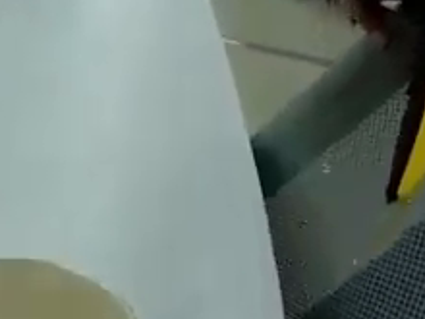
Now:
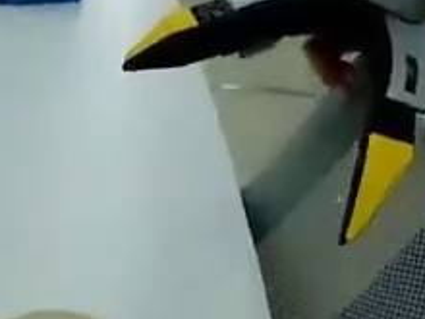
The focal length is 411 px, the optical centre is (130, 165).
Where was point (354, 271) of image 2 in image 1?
[374, 233]
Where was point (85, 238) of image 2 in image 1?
[74, 174]
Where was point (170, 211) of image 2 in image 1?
[173, 152]
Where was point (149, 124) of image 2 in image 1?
[154, 58]
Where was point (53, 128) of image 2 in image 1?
[47, 53]
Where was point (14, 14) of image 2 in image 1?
out of view
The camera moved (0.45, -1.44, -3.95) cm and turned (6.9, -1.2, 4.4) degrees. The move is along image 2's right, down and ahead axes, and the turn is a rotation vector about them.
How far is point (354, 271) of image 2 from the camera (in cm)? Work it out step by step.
Match in image 1: (374, 233)
Lens distortion: too large to triangulate
Estimated depth ≈ 24.9 cm
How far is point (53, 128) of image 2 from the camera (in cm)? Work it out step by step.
Match in image 1: (47, 53)
Lens distortion: too large to triangulate
Estimated depth ≈ 40.5 cm
